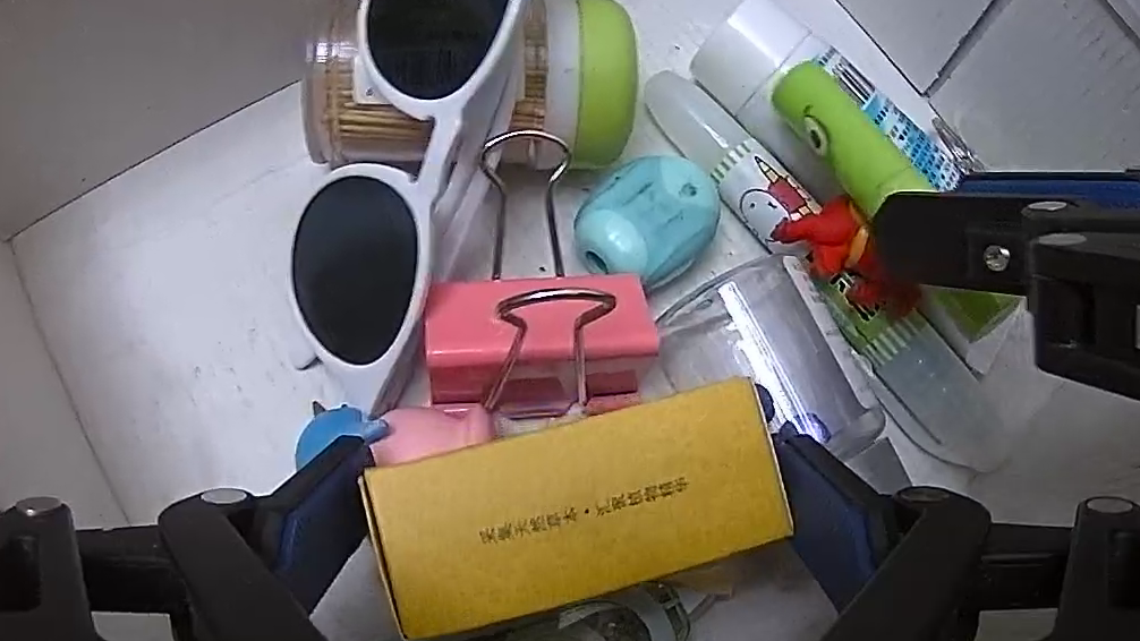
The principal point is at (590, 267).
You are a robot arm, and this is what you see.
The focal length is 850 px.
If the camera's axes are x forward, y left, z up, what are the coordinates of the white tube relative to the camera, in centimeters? [22.4, -5.2, 5.5]
